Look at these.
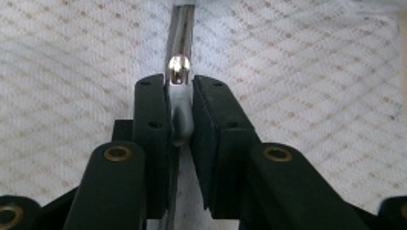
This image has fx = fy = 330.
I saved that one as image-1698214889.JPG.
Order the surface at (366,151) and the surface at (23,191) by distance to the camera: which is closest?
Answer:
The surface at (23,191).
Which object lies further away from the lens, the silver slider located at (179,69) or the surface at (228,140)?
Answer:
The silver slider located at (179,69).
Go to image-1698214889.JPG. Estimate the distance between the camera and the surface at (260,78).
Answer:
4.6 in.
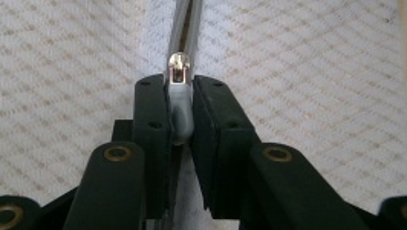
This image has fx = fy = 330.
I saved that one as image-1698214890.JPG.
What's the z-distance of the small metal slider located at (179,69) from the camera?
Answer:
3.8 in.
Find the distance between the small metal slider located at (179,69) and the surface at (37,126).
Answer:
1.9 in.
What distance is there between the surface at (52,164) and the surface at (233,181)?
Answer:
2.4 in.
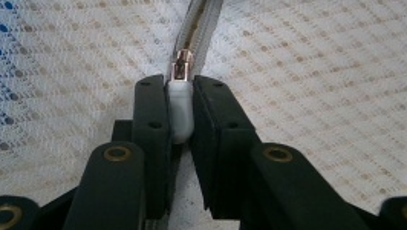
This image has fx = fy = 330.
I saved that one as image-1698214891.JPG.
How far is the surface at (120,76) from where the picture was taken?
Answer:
4.4 in.
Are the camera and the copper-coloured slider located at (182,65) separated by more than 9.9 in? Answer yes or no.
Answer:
No.
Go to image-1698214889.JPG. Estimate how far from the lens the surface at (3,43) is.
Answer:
4.0 in.
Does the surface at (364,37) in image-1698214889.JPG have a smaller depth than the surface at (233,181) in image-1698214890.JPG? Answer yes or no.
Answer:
No.
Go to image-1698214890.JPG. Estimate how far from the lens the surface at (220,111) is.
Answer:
2.8 in.
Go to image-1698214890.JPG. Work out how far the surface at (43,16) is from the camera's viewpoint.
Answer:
4.0 in.
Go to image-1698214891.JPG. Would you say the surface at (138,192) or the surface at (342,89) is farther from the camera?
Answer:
The surface at (342,89).
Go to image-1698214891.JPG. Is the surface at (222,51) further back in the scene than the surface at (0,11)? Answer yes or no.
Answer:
Yes.
